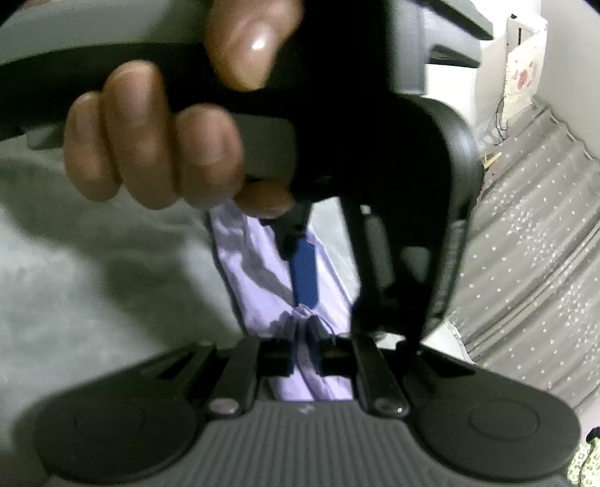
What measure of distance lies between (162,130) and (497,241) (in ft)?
8.087

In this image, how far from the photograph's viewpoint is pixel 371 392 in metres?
0.060

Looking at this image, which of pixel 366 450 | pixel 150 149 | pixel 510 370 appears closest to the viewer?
pixel 366 450

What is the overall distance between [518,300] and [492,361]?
21.44 inches

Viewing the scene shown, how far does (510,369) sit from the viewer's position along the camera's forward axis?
5.668 ft

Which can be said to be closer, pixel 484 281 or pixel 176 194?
pixel 176 194

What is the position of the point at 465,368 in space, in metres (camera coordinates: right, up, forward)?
(0.047, -0.033, 0.068)

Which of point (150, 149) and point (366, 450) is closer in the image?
point (366, 450)

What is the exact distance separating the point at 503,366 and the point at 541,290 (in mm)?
706

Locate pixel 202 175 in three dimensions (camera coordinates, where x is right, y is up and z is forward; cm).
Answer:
(-2.9, 2.3, 7.3)

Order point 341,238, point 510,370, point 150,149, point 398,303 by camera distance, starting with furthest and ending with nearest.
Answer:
point 510,370 → point 341,238 → point 398,303 → point 150,149

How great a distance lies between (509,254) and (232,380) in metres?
2.463

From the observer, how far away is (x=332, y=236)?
32.3 centimetres

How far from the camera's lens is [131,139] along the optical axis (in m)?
0.059

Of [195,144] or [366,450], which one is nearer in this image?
[366,450]

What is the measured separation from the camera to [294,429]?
0.049 meters

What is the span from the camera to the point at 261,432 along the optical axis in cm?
4.8

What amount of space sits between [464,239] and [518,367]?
254.6 centimetres

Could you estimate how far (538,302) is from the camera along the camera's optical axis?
166.0 centimetres

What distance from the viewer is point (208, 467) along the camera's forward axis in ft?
0.120

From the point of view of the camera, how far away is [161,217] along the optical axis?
117 millimetres

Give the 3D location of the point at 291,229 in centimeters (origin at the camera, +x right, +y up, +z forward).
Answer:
(-0.8, 1.4, 14.5)

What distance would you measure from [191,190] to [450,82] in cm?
176.0
